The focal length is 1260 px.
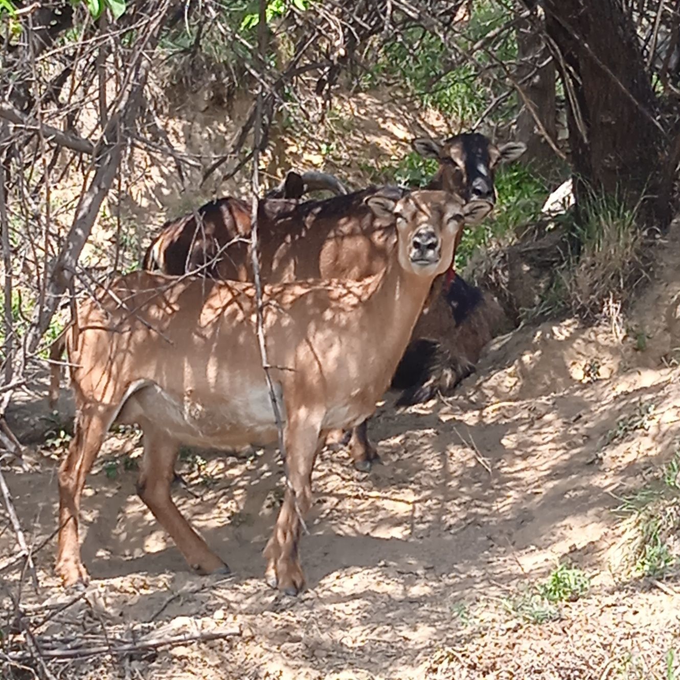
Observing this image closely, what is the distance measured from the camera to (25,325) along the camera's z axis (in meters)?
5.73

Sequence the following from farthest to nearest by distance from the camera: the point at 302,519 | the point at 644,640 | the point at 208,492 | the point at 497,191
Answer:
the point at 497,191 > the point at 208,492 > the point at 302,519 > the point at 644,640

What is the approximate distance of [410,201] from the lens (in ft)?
23.0

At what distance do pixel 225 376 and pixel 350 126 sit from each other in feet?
26.0

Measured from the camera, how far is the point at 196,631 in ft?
18.5

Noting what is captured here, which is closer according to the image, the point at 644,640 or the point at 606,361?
the point at 644,640

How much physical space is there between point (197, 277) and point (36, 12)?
5.50 feet

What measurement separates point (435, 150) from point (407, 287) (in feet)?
7.90

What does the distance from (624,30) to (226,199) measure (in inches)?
117

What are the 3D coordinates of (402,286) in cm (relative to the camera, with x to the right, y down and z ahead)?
(34, -30, 688)

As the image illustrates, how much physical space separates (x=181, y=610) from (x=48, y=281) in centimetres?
185

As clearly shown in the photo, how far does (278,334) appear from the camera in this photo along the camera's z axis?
6800 millimetres

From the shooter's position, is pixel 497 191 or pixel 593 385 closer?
pixel 593 385

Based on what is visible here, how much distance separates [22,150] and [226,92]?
327 inches

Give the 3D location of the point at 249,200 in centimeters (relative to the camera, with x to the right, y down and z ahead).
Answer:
(-65, -100, 903)

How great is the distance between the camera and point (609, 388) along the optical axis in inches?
310

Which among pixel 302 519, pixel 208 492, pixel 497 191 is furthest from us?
pixel 497 191

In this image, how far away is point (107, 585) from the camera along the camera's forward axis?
650cm

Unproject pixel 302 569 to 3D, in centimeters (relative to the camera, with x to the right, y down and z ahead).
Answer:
(-19, 120, 662)

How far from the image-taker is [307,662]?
5.58 meters

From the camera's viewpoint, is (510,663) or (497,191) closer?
(510,663)

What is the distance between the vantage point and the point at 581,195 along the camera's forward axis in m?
8.82

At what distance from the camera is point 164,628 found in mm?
5671
